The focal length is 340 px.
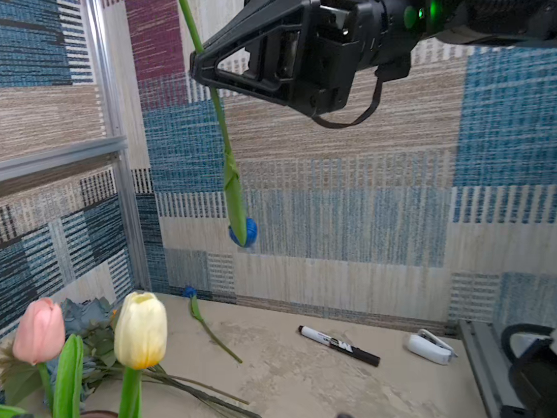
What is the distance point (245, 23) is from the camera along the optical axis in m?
0.255

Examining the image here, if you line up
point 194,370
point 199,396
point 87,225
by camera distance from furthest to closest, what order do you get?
1. point 87,225
2. point 194,370
3. point 199,396

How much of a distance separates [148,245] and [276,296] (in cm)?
37.0

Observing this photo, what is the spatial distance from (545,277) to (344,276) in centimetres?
30.0

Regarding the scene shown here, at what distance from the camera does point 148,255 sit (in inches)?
35.54

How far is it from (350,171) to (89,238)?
23.26 inches

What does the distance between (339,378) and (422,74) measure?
479mm

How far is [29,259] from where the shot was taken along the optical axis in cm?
57.3

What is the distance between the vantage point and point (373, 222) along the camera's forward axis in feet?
2.393

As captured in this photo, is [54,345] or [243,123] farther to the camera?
[243,123]

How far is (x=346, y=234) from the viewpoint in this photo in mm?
748

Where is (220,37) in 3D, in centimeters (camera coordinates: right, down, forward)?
(-4.3, -11.3, 25.0)

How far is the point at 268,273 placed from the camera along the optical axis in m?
0.819

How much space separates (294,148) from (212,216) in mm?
242

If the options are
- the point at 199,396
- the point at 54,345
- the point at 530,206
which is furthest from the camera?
the point at 530,206

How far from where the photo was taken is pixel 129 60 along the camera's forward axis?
76.1 centimetres

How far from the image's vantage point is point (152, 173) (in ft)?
2.718

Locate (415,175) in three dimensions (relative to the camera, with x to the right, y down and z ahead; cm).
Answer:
(22.4, -5.1, 69.1)

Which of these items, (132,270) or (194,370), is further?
(132,270)

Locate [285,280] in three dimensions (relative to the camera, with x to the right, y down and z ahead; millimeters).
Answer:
(9, 157, 812)

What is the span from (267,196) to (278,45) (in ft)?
1.648

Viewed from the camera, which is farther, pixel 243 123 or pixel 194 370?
pixel 243 123

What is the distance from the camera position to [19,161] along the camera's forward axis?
0.508m
